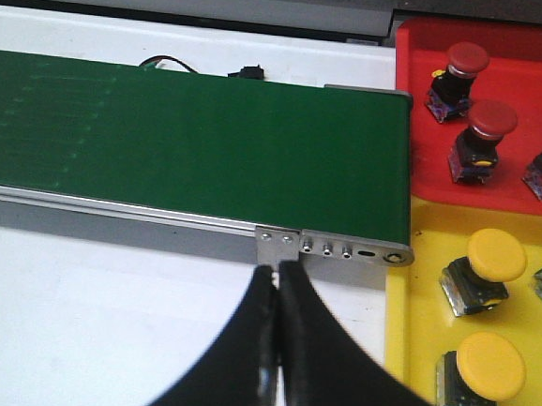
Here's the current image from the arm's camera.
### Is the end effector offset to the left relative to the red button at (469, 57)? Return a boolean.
True

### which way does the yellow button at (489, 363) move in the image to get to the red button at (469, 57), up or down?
Up

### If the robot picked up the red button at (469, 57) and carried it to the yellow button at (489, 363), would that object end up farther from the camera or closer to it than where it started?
Closer

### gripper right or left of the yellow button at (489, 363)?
Left

